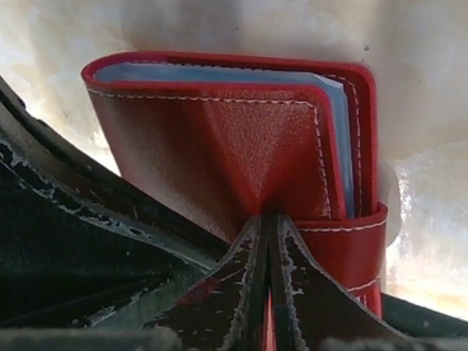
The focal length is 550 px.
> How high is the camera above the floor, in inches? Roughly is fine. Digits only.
5
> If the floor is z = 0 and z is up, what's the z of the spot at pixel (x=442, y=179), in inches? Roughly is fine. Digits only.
0
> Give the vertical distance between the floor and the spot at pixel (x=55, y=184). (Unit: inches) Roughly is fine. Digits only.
2
